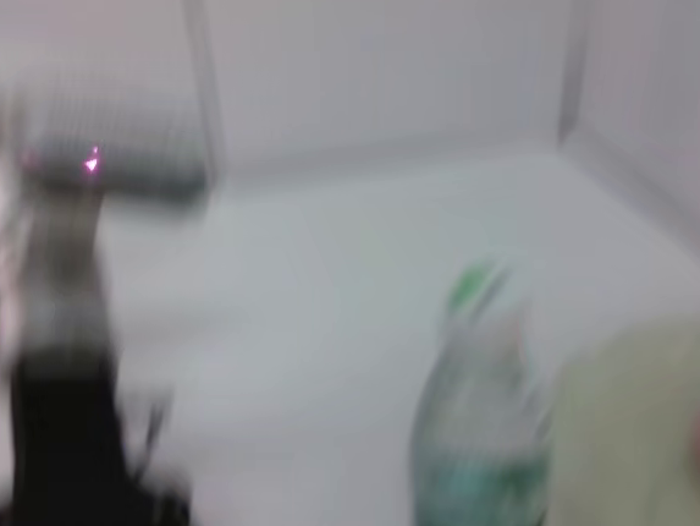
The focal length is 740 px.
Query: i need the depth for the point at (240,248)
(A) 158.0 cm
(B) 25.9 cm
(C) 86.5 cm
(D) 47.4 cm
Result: (C) 86.5 cm
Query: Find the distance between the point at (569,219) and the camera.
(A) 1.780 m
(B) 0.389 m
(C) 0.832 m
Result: (C) 0.832 m
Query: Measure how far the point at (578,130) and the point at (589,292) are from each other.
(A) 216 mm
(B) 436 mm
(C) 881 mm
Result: (A) 216 mm
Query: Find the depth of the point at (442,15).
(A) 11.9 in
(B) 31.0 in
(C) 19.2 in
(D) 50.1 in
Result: (B) 31.0 in
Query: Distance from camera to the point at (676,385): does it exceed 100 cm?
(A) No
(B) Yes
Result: (A) No
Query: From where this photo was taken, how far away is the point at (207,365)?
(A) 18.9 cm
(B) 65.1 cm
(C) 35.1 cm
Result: (B) 65.1 cm
